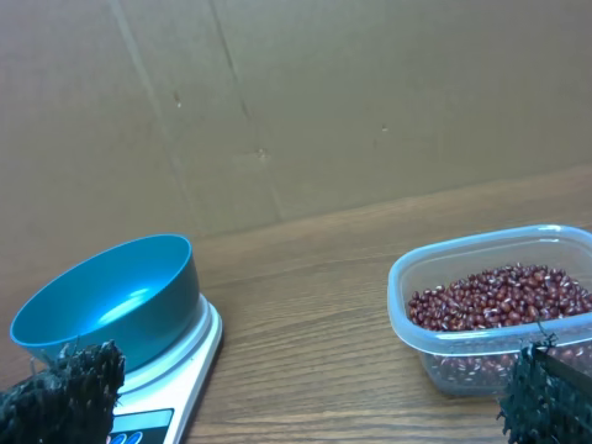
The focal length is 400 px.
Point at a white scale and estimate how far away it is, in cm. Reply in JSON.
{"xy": [163, 387], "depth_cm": 34.8}
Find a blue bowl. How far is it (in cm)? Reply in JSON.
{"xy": [121, 300], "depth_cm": 44.7}
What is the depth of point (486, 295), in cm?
30.9
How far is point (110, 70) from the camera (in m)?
0.592
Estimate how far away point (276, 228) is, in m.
0.649
